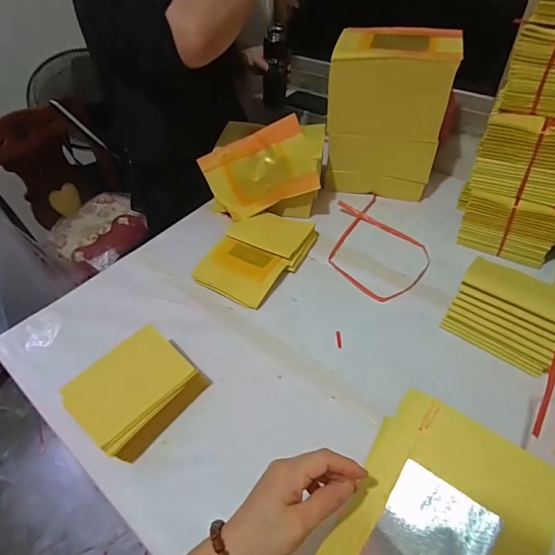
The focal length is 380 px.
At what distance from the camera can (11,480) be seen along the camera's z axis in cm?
138.8

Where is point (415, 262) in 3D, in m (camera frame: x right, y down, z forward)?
(0.280, -0.031, 0.779)

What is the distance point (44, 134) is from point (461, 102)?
1306mm

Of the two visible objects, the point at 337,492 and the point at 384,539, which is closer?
the point at 337,492

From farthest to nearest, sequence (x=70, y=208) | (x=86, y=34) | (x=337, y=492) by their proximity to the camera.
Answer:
1. (x=70, y=208)
2. (x=86, y=34)
3. (x=337, y=492)

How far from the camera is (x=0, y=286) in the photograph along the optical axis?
123.1 cm

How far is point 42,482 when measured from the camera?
1.378m

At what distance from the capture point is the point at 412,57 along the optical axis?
71.5 cm

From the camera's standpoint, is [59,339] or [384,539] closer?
[384,539]

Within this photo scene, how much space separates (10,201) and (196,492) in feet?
3.708

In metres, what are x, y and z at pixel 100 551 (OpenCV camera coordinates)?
(-0.572, 0.887, 1.239)

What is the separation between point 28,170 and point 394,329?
4.174ft

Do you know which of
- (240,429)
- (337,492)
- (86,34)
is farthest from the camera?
(86,34)

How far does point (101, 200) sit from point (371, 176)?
3.298 feet

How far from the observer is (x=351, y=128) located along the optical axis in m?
0.847

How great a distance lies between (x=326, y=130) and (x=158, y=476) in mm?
745

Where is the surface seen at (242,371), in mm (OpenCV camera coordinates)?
(-58, 156, 635)

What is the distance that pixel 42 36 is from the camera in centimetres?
174.1

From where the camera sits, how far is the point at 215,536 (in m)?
0.298

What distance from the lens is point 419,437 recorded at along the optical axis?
1.300 ft

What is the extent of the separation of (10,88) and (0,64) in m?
0.093

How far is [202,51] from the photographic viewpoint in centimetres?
60.8
